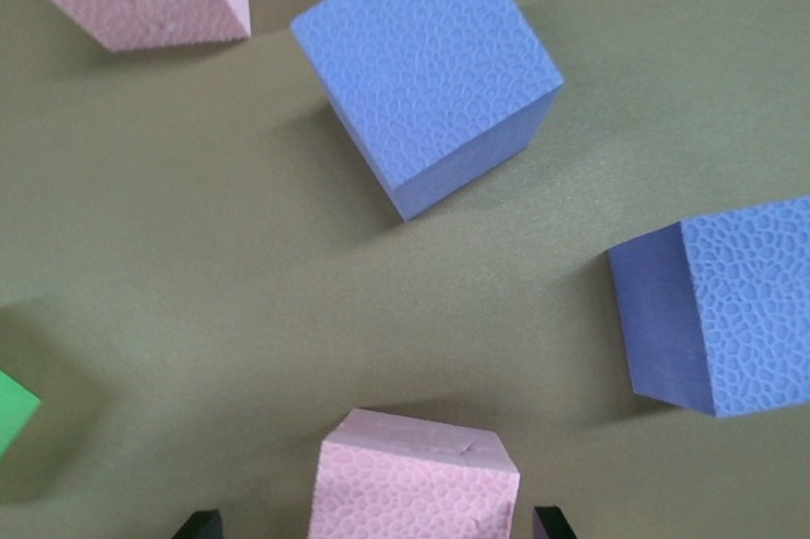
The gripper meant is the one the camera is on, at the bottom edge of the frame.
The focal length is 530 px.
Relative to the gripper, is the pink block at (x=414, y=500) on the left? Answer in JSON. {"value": false}
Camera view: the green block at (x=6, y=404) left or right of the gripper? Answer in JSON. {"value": "left"}
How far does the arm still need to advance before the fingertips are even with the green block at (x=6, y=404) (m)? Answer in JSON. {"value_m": 0.050}
